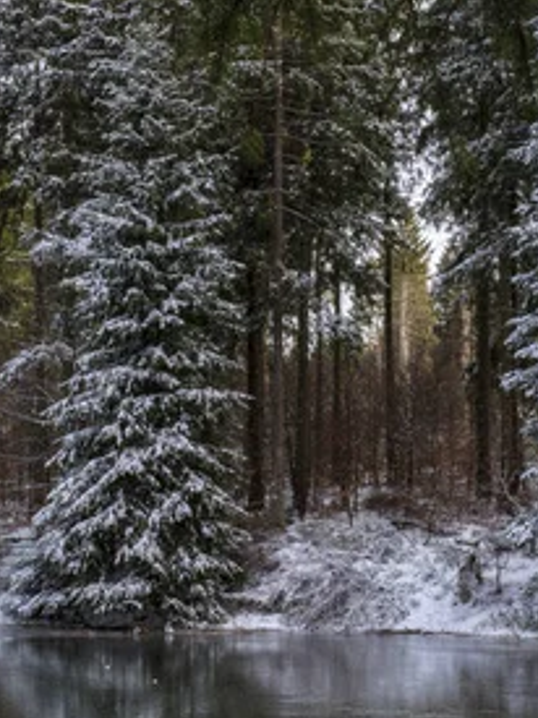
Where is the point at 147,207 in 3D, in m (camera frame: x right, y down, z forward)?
(-2.38, -2.93, 23.29)

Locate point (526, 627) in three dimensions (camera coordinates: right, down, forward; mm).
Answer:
(4264, 4474, 19699)

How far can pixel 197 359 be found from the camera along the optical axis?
913 inches

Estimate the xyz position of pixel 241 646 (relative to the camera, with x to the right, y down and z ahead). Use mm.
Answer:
(-434, 4577, 18626)

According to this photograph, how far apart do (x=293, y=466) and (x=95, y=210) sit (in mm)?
9226

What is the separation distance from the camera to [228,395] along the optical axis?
23.2m

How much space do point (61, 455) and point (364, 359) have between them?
22.4 metres

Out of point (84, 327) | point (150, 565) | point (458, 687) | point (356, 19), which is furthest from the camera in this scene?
point (84, 327)

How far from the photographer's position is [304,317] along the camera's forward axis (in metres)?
27.3

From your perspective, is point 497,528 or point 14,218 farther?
point 14,218

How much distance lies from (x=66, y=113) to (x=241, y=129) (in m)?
22.9

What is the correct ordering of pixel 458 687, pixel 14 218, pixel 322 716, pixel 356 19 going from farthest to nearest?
pixel 14 218 > pixel 458 687 > pixel 322 716 > pixel 356 19

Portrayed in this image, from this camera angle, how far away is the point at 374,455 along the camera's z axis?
33.9 metres

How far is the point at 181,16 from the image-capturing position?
4281 mm

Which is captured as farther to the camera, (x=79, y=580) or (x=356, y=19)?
(x=79, y=580)

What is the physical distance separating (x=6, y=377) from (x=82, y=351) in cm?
315

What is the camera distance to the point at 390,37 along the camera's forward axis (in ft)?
13.6

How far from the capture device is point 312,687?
43.8 ft

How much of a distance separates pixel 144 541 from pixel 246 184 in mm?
9536

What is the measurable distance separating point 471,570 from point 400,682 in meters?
7.81

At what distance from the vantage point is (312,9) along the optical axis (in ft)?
13.5

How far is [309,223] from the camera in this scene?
1043 inches

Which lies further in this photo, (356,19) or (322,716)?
(322,716)
